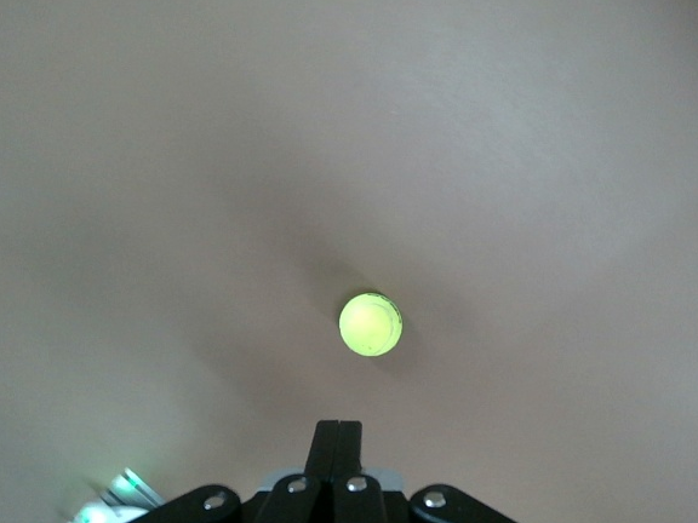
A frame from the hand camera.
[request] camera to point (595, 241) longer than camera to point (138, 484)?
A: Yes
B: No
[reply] B
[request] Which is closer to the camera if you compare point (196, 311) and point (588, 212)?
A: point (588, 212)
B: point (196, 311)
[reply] A
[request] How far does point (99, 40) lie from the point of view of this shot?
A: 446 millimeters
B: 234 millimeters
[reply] A
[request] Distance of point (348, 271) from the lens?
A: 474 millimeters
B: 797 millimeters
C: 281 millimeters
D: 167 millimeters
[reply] A
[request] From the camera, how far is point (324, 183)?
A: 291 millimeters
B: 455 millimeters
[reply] B
